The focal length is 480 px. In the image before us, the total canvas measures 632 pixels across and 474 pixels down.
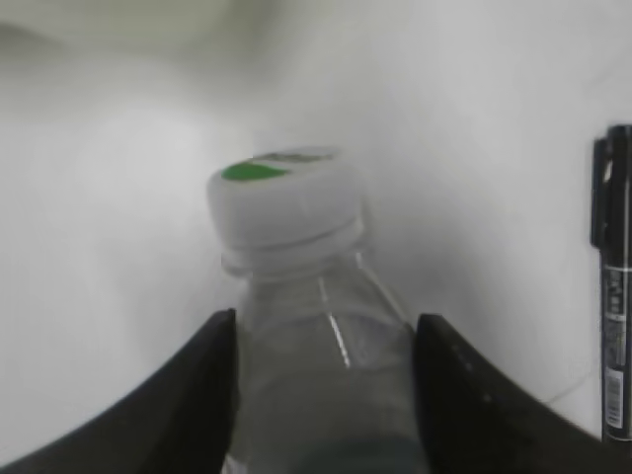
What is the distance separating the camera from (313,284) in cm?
16.4

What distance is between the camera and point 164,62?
0.16m

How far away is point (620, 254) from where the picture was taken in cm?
17.4

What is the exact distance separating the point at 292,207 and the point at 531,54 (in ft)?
0.32

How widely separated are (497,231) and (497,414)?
0.11 m

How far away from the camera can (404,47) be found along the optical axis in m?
0.17

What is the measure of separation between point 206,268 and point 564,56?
0.14 meters

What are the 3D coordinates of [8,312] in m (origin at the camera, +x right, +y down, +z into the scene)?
(-0.104, 0.031, 0.166)

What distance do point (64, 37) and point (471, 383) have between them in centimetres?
15.6

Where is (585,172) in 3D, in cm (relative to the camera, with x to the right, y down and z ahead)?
(9.7, -1.7, 17.7)

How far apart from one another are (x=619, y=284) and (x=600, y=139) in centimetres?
5.2

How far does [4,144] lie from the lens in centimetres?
15.9

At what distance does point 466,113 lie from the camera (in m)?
0.17

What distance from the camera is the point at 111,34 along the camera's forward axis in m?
0.16

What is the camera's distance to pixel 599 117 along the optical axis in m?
0.17

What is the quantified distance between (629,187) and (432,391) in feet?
0.38

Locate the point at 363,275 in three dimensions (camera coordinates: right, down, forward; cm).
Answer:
(1.7, 2.0, 17.2)

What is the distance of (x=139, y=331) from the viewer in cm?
17.0
